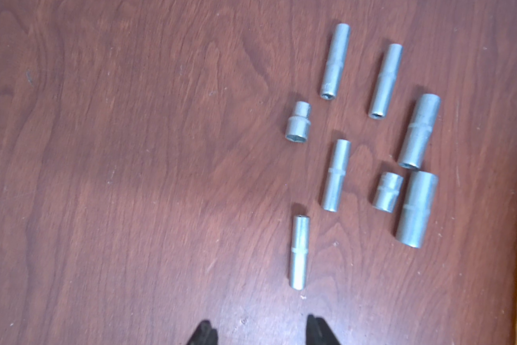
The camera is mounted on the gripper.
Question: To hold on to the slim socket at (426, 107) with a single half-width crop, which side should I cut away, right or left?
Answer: Left

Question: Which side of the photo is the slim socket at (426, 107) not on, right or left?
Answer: Left

